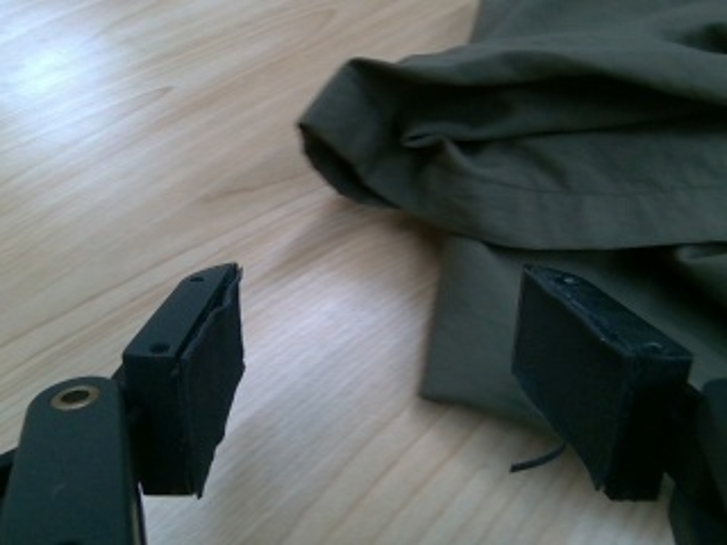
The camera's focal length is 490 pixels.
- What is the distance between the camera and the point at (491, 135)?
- 15.2 centimeters
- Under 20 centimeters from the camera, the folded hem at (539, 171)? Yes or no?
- Yes
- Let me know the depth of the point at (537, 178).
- 15.3 centimeters
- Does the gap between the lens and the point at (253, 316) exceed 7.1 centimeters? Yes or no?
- Yes
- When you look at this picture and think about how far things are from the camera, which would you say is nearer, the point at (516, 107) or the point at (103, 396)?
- The point at (103, 396)
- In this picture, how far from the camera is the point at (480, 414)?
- 15.1 centimeters
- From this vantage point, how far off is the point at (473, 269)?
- 15.4 centimeters
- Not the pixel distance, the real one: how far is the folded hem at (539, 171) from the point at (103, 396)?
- 13.4 centimeters
